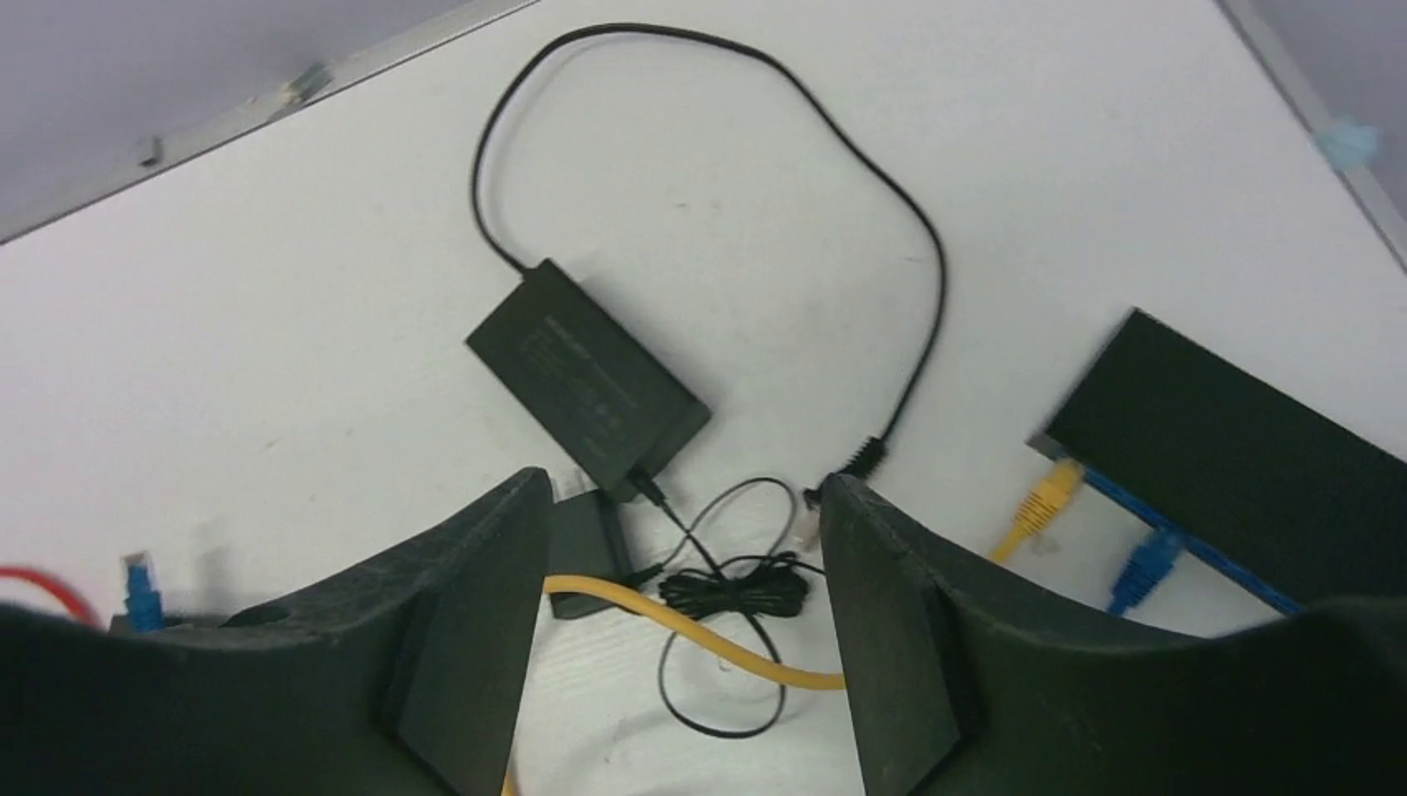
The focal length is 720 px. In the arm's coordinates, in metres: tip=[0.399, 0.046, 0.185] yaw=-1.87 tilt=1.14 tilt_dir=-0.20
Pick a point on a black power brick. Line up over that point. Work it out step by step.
Black power brick: at (578, 372)
Where the gripper would land: (773, 538)
Gap right in the image ≈ -0.083 m
Gap up in the image ≈ 0.071 m
Image right, in the arm's axes = (cos(yaw), sin(yaw)) = (cos(-1.87), sin(-1.87)) = (-0.295, -0.956)
Image up, in the arm's axes = (-sin(yaw), cos(yaw)) = (0.956, -0.295)
Move = gap right * image right + gap up * image up = -0.083 * (-0.295, -0.956) + 0.071 * (0.956, -0.295) = (0.092, 0.058) m
Target = tip + move = (0.399, 0.046) + (0.092, 0.058) = (0.491, 0.104) m
Distance to move = sqrt(0.092^2 + 0.058^2) = 0.109 m
Already lined up (within 0.02 m)? 0.109 >= 0.02, so no
